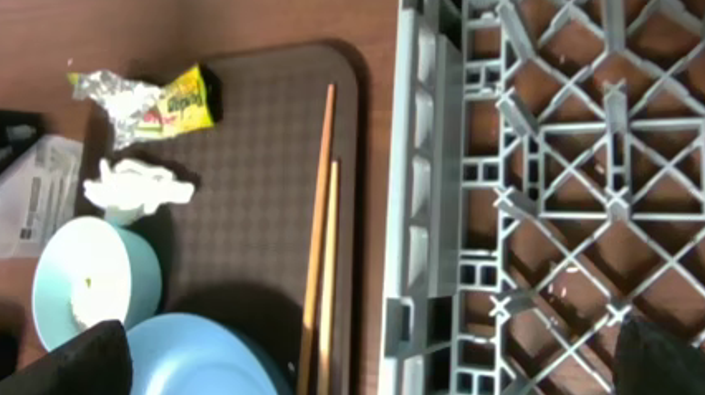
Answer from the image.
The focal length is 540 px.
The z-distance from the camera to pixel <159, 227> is 48.9 centimeters.
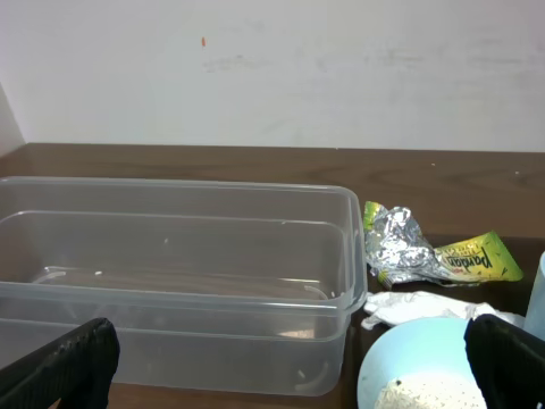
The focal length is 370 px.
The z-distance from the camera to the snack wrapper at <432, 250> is 33.9 centimeters.
